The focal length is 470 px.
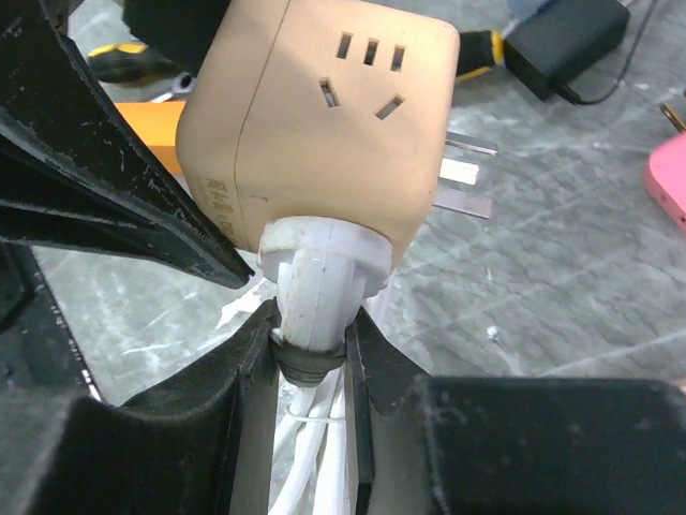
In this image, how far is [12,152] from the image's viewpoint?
0.341 ft

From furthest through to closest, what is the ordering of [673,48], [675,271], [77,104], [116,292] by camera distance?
[116,292] > [673,48] > [675,271] > [77,104]

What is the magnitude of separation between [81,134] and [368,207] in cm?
5.7

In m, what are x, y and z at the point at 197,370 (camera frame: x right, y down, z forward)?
(-0.028, 0.022, 0.089)

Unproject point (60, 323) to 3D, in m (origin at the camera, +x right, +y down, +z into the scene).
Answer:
(-0.217, 0.051, 0.351)

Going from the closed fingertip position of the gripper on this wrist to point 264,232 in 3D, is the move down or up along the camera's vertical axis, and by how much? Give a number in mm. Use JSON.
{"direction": "up", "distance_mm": 24}

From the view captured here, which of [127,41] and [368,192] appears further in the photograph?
[127,41]

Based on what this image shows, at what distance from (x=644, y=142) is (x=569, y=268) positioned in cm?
7.3

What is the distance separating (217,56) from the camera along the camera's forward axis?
103mm

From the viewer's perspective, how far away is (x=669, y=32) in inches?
9.38

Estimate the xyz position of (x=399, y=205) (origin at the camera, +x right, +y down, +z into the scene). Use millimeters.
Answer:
(12, -11, 99)

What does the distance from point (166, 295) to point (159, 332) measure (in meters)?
0.03

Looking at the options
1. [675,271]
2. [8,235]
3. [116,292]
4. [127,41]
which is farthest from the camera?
[127,41]

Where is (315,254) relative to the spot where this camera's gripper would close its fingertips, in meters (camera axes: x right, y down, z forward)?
(0.003, -0.019, -0.047)

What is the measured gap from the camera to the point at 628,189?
0.752 feet

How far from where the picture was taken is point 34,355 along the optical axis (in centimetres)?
35.2

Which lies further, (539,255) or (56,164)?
(539,255)

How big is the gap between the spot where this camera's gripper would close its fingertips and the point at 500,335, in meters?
0.12

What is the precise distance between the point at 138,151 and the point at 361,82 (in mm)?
51

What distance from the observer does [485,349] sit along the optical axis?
0.777ft

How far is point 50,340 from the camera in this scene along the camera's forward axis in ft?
1.15

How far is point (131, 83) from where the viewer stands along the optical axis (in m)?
0.38

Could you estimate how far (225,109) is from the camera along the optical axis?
3.92 inches

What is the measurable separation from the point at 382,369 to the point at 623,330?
176 millimetres

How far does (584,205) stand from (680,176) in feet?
0.13

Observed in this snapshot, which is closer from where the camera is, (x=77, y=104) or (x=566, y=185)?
(x=77, y=104)

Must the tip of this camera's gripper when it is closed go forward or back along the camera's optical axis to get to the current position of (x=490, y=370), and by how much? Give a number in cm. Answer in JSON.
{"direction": "forward", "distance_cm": 8.5}
